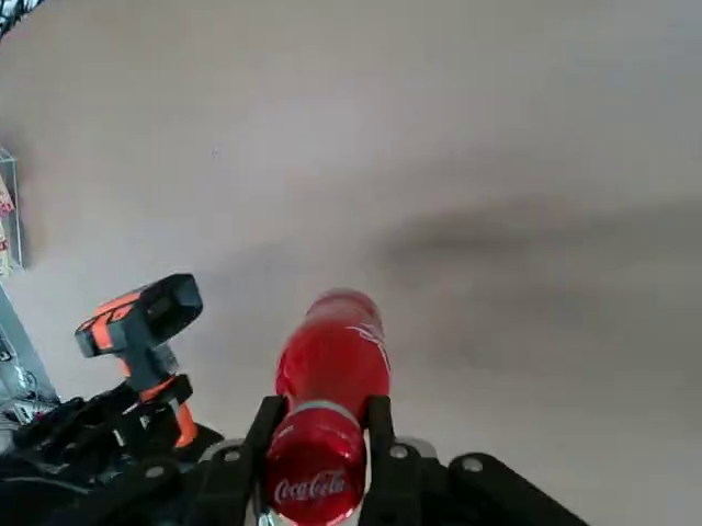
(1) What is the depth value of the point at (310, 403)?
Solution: The camera is 12.9 cm from the point at (310, 403).
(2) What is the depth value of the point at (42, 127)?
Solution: The camera is 74.3 cm from the point at (42, 127).
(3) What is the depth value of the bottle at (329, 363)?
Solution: The camera is 16.5 cm from the bottle at (329, 363).
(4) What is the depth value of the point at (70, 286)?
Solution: The camera is 88.5 cm from the point at (70, 286).
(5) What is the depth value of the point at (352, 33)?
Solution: The camera is 44.6 cm from the point at (352, 33).
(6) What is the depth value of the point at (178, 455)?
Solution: The camera is 31.8 cm from the point at (178, 455).
